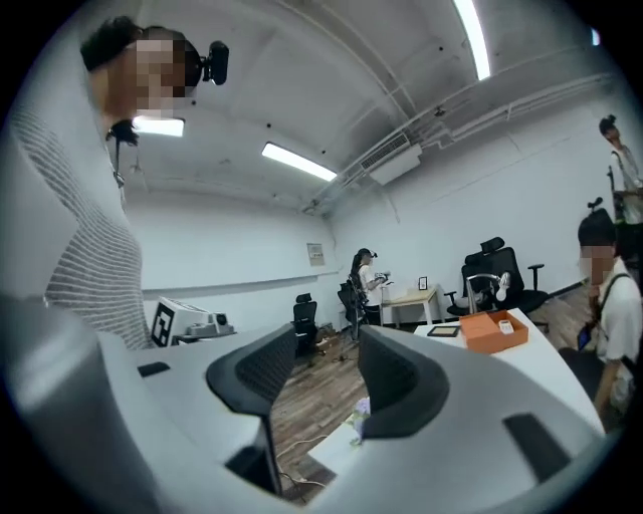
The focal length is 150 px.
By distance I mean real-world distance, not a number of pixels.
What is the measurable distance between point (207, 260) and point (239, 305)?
888 mm

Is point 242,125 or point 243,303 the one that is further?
point 243,303

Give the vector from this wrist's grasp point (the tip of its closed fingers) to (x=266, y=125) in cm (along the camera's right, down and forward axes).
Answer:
(-83.6, -180.7, 154.4)

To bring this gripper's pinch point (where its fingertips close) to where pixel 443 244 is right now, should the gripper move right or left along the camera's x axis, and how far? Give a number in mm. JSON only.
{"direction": "right", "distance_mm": 2033}

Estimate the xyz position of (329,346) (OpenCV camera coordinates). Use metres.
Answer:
(0.042, 1.842, 2.579)

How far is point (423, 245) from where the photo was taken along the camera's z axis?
8.111 feet

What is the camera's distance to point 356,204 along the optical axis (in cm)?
357.1

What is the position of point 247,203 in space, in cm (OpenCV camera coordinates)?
(-158.0, -95.2, 270.9)

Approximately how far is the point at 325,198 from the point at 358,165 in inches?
39.95

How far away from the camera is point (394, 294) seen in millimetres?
2080

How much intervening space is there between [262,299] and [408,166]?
11.687 feet

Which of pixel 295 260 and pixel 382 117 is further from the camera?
pixel 295 260

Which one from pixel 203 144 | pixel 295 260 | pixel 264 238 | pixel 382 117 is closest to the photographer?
pixel 203 144

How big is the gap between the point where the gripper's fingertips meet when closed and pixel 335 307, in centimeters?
367.7

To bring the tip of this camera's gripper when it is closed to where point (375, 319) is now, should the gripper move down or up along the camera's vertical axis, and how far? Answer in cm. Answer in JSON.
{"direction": "down", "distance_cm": 95.5}

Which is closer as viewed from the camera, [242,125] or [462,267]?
[242,125]

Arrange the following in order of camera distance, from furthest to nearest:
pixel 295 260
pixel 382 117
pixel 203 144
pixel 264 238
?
pixel 295 260 > pixel 264 238 > pixel 382 117 > pixel 203 144

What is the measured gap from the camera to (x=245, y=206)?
2.67 m

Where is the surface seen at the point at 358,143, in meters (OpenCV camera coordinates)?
(0.569, -1.966, 2.350)

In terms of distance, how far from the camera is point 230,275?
2169mm

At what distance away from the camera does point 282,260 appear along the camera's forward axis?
292.8cm

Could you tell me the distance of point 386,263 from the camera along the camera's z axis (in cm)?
300.4

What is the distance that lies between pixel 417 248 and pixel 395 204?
100.5 cm

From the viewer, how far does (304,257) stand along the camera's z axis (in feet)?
10.91

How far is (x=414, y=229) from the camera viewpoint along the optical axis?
2.59 meters

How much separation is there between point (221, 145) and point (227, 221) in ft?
4.16

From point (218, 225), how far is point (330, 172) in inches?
81.92
